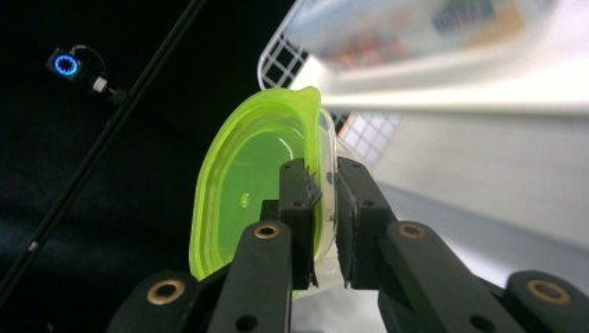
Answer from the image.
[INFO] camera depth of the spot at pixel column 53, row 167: 1000 millimeters
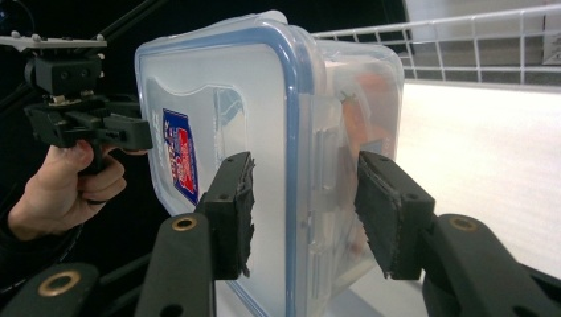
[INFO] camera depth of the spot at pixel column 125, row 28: 963 millimeters
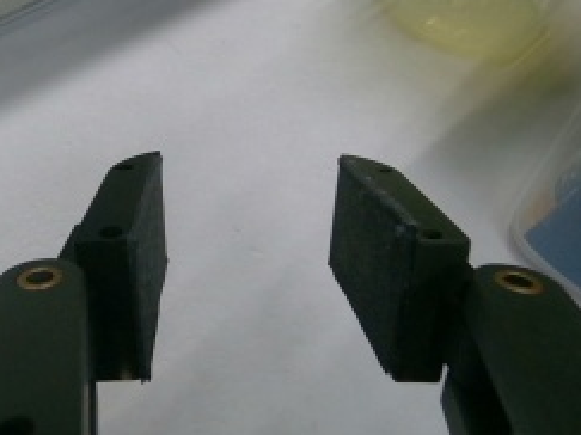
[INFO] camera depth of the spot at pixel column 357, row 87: 212 millimeters
